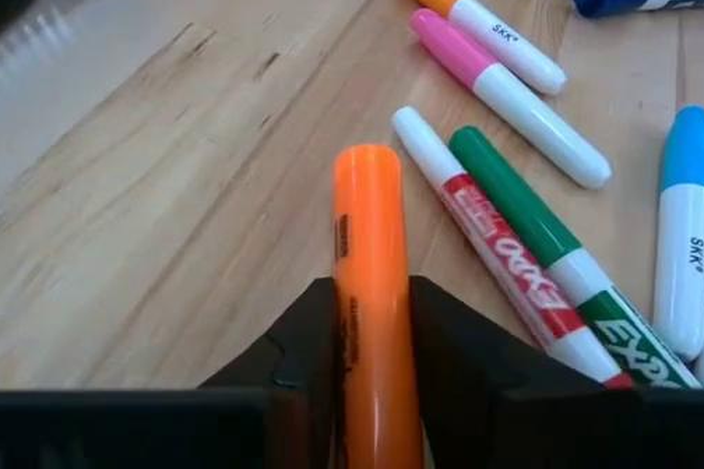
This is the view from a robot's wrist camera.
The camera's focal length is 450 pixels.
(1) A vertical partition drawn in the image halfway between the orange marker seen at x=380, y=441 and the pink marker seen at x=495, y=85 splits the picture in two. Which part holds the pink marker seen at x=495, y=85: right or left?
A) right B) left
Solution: A
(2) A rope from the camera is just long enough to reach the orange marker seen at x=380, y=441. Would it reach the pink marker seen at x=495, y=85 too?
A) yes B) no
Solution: B
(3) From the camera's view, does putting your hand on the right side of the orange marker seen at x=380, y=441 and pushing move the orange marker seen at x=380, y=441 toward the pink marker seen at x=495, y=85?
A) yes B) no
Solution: B
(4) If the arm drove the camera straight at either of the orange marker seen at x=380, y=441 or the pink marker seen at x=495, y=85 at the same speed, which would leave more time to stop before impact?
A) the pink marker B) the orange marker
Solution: A
